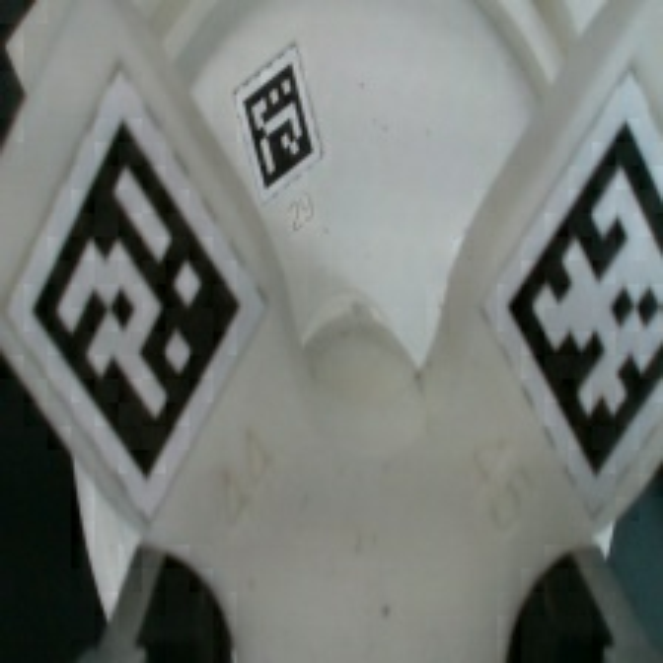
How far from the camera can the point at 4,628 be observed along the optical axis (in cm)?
18.9

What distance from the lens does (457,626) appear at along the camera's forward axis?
61 mm

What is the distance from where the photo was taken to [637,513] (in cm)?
17.8

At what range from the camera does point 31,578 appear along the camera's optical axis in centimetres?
18.8

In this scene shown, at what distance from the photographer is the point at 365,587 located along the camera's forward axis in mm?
60

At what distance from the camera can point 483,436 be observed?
0.056 meters

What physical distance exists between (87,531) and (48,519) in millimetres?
20

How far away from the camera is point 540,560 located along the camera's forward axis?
0.059 meters

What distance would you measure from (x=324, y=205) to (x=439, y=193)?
35 mm

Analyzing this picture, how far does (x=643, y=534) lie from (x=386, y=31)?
0.144 metres

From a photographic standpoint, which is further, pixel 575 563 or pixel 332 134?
pixel 332 134

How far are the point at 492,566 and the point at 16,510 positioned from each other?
0.195m

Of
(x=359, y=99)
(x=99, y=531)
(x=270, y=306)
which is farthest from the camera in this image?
(x=99, y=531)

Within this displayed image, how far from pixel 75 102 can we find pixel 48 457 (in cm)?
16.7

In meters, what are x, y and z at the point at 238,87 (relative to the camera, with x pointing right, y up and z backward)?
(-0.029, 0.040, -0.138)

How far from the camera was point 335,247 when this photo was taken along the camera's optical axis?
143 mm

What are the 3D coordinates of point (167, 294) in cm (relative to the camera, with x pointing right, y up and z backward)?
(-1.9, 0.2, -5.1)

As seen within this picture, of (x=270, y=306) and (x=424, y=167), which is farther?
(x=424, y=167)

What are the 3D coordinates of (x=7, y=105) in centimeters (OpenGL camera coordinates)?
(-12.1, 4.6, -17.2)

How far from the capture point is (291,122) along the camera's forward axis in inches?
5.49

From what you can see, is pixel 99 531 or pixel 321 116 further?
pixel 99 531

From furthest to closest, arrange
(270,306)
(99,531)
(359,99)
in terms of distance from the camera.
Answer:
(99,531)
(359,99)
(270,306)

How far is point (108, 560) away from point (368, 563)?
14.5 centimetres
